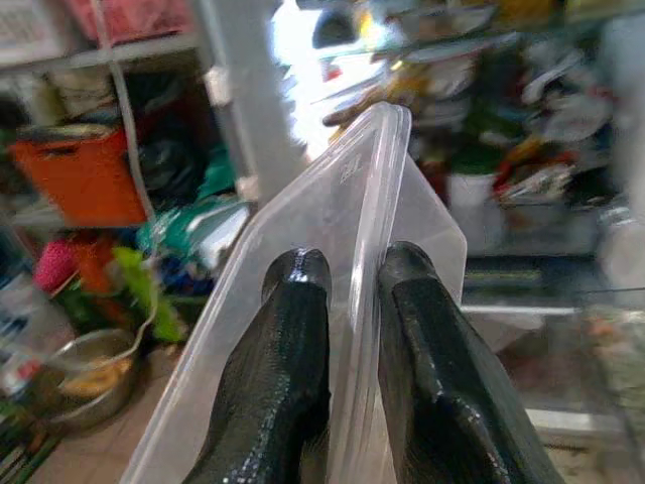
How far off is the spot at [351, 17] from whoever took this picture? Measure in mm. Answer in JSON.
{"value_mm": 570}

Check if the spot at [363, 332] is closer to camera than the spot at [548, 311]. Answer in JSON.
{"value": true}

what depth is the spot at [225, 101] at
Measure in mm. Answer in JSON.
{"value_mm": 491}

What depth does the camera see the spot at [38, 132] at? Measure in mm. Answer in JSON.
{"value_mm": 837}

